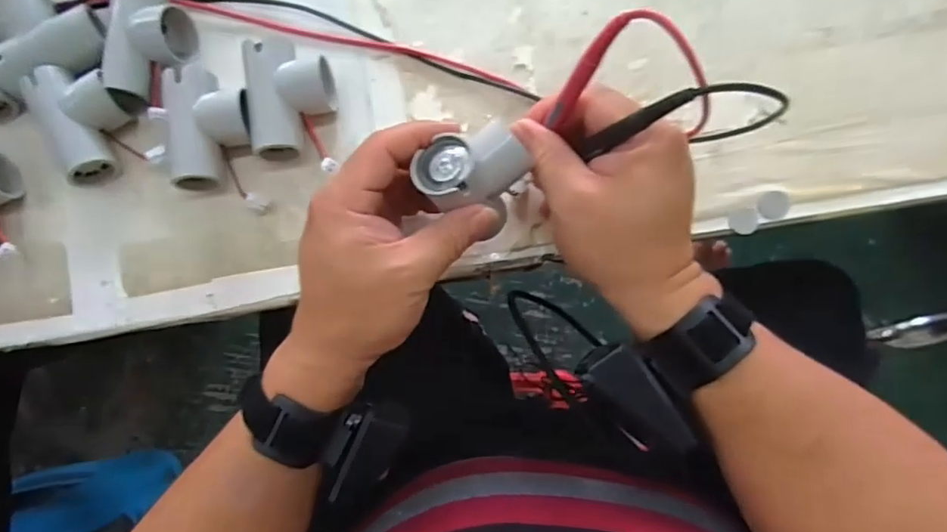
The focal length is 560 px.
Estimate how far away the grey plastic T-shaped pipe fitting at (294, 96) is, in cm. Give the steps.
Edges: (279, 37), (279, 159)
Physical size ≈ 8.0 cm
Size in pixels = 159 − 37 = 122 px
Depth = focal length × physical size ÷ size in pixels = 560 × 8.0 ÷ 122 = 36.7 cm
